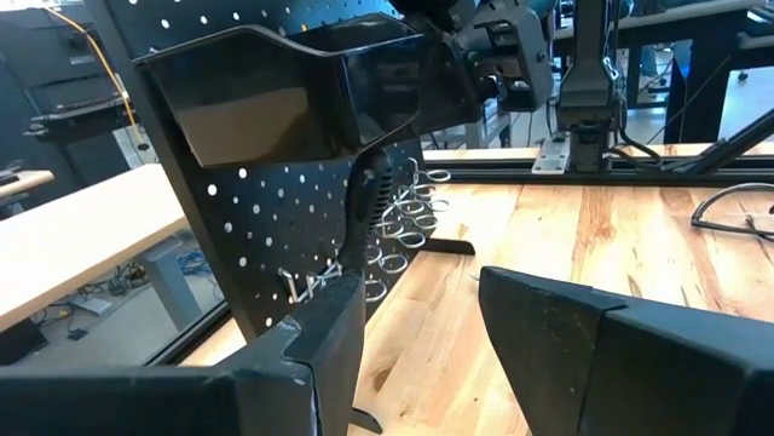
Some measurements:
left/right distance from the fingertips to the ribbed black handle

left by 19 mm

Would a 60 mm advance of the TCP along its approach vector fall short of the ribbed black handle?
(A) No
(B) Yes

(B) Yes

